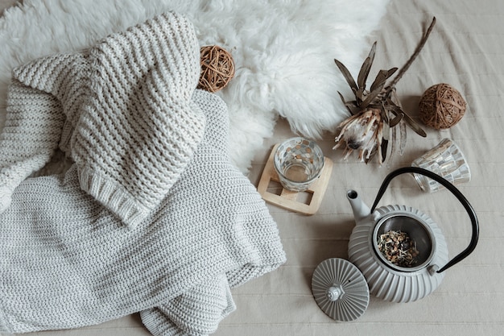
1. Distance of the small wicker ball at x=215, y=68 from the lens?
(1) 619 mm
(2) 990 mm
2
2. What is the true 3D distance from the small wicker ball at x=215, y=68 to the wooden trivet at x=292, y=195?
(1) 335 mm
(2) 216 mm
2
3. Next, the distance between the dried protea flower at x=376, y=109 and the cast iron teapot at x=418, y=234.
(1) 121 mm
(2) 198 mm
(3) 74 mm
2
4. What's the z-distance of the dried protea flower at x=376, y=109 from the camera?
(1) 501 mm
(2) 1020 mm
2
5. The cast iron teapot is how far from the camera?
(1) 2020 mm
(2) 937 mm
(3) 4355 mm
2
6. The surface at x=284, y=125 — depth?
(1) 2128 mm
(2) 551 mm
(3) 1083 mm
3
